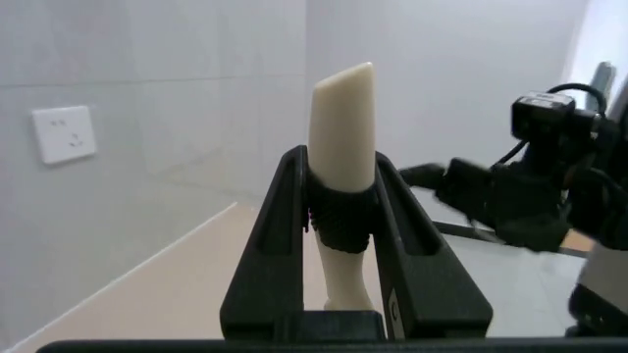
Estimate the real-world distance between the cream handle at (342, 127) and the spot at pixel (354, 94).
0.9 centimetres
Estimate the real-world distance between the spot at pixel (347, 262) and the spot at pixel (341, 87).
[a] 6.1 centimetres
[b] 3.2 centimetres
a
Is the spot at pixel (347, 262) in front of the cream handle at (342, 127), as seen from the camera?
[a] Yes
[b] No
b
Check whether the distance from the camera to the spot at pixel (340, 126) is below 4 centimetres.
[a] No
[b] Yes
a
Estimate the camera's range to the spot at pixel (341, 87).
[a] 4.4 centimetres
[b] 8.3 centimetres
b
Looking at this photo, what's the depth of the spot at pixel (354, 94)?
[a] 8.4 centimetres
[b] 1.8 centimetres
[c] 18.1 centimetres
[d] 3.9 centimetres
a
